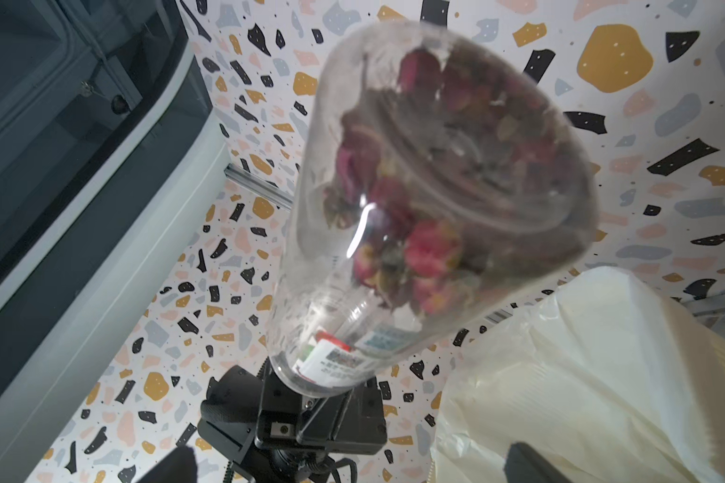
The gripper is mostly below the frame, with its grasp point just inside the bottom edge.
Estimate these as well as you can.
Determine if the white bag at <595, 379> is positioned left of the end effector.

No

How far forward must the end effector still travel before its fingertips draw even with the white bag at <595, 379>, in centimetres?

Around 14.6 centimetres

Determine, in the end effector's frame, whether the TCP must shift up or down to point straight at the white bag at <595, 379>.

Down

